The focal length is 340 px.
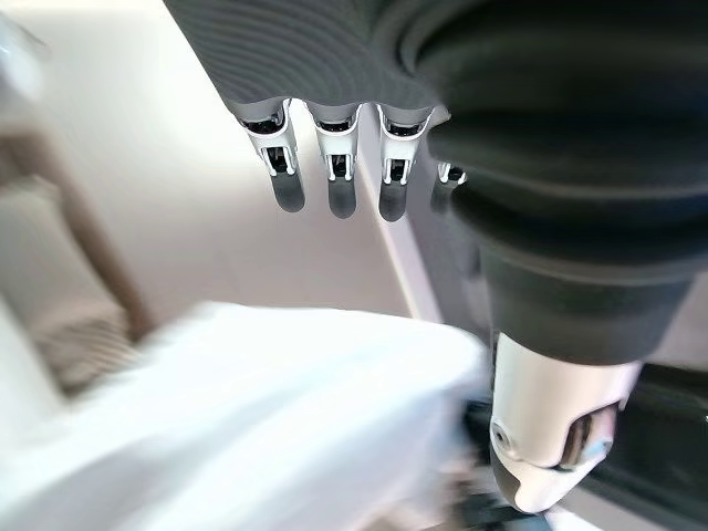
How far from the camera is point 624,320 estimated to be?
0.275 ft

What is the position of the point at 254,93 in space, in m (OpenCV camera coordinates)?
(-0.028, -0.051, 0.092)

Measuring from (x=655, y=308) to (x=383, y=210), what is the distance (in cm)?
14.6

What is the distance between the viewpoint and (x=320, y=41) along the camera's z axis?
0.07 meters

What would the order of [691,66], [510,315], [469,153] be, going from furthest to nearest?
[510,315]
[469,153]
[691,66]

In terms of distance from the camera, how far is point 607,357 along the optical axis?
9.2 centimetres

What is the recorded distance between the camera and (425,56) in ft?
0.21

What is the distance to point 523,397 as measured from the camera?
11.9 centimetres

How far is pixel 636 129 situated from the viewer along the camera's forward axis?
0.171ft

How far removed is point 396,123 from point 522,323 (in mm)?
98

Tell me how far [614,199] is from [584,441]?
10.7cm

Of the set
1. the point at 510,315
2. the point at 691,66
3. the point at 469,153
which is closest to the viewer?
the point at 691,66

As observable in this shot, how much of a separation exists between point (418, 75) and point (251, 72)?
4.2 cm

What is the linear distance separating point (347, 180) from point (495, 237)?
0.13m

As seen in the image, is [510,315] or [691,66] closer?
[691,66]

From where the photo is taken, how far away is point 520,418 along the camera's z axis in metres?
0.13

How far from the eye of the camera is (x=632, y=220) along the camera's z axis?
0.213 ft

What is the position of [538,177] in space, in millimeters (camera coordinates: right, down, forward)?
(31, -19, 61)

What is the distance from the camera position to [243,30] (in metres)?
0.07

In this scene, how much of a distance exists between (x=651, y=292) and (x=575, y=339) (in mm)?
20

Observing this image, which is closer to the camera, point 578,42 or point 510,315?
point 578,42

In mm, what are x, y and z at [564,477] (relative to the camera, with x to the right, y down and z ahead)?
(86, 82, 148)
